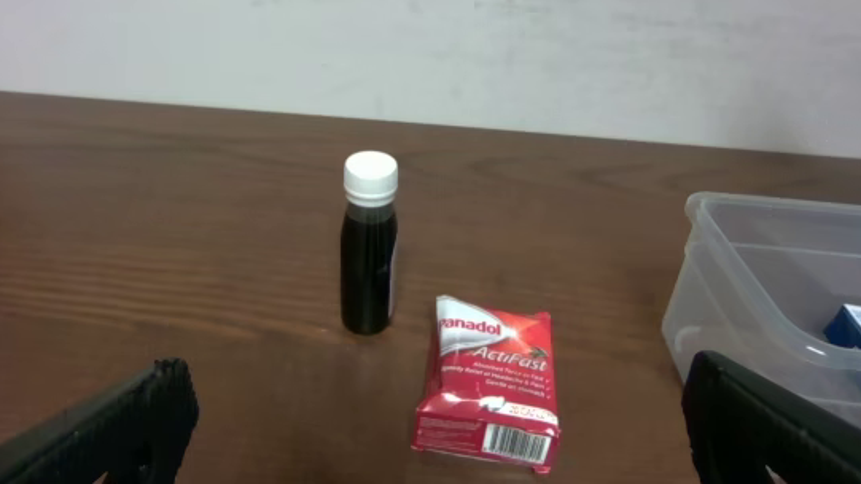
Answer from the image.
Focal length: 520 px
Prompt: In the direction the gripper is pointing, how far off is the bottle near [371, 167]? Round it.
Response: Still 7 in.

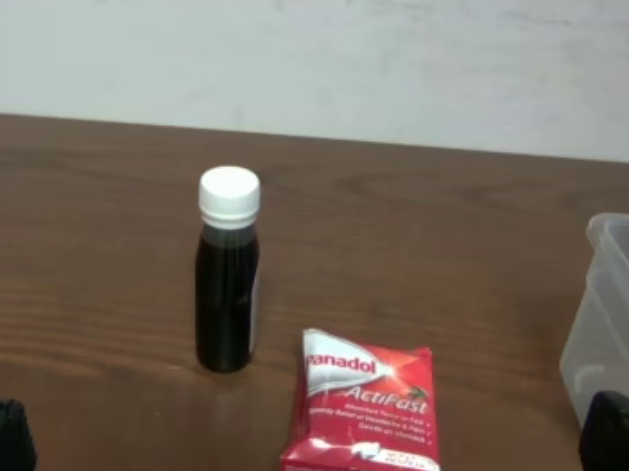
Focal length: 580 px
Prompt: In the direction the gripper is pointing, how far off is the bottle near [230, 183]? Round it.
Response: Still 7 in.

